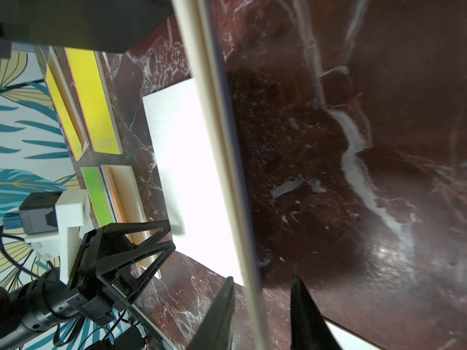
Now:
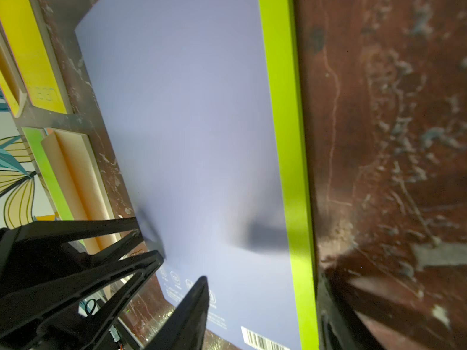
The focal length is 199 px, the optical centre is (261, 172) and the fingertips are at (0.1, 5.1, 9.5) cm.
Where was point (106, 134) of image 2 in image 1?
[145, 164]
